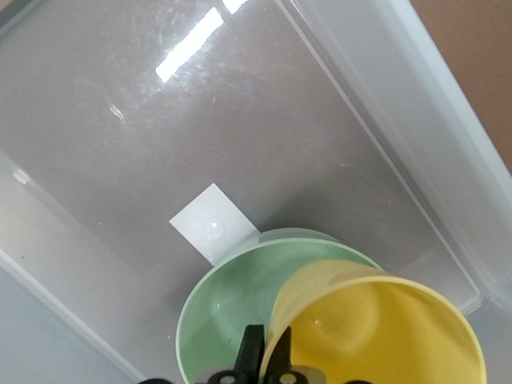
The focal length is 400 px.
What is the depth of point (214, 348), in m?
0.220
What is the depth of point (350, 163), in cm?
22.8
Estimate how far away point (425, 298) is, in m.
0.171
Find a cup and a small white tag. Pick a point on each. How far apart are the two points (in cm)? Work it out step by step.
Cup: pixel (367, 324), depth ≈ 21.8 cm
Small white tag: pixel (210, 222), depth ≈ 23.1 cm
Gap in the image plane ≈ 10.5 cm
Depth gap = 23.1 − 21.8 = 1.3 cm
Distance = √(gap in the image plane² + depth gap²) = √(10.5² + 1.3²) = 10.6 cm
